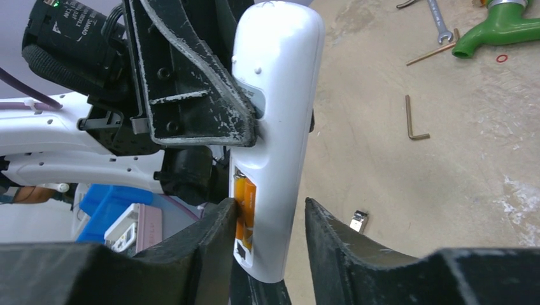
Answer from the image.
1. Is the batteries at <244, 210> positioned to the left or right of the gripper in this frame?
left
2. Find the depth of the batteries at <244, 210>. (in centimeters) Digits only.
13.6
